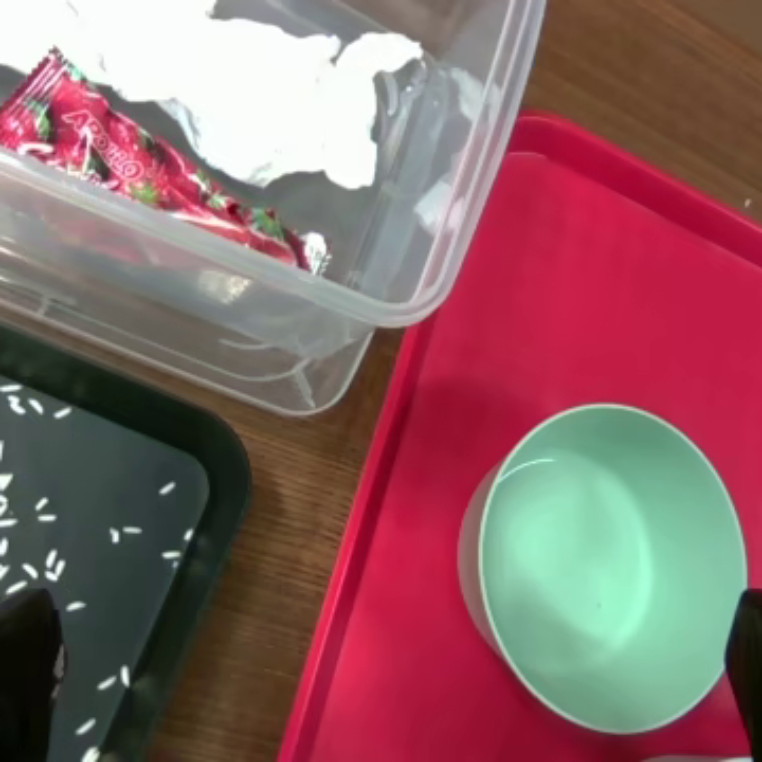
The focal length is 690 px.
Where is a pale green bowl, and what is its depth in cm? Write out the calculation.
Position in the image: (604, 570)
Opposite edges: (503, 659), (718, 480)
Size in the image = √((718 − 503)² + (659 − 480)²) = 280 px
True size ≈ 11.6 cm
Depth = focal length × true size ÷ size in the image = 690 × 11.6 ÷ 280 = 28.6 cm
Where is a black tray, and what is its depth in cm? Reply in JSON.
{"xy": [168, 441], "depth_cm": 25.4}
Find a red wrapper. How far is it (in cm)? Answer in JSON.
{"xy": [53, 123], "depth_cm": 25.1}
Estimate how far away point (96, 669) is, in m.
0.23
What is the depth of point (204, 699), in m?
0.24
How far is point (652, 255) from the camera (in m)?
0.36
